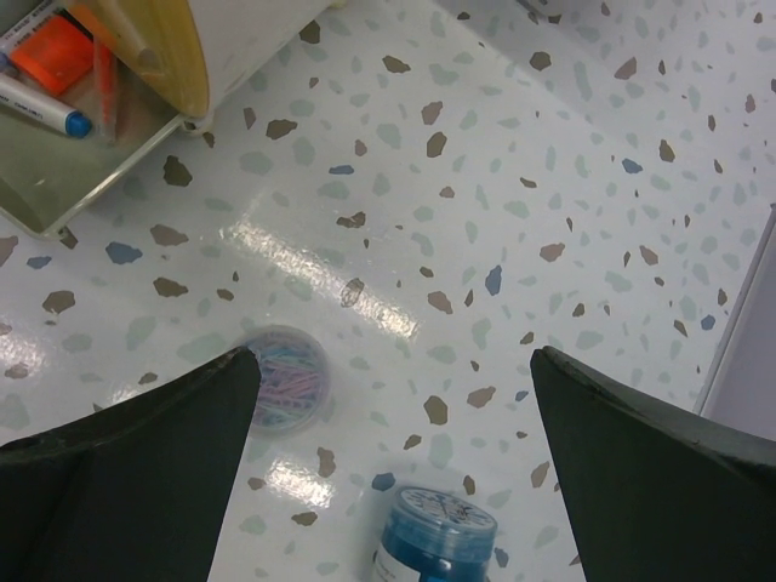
Quick one: is the blue-lidded bottle leftward of the tool tip?
=> No
Tell me the sideways distance I'd have to cover to line up with the white pen at <66, 118>.
=> 16 cm to the left
Along the gripper's pointing direction, how far is the fingertip plane from the white pen at <66, 118>?
=> 13 cm
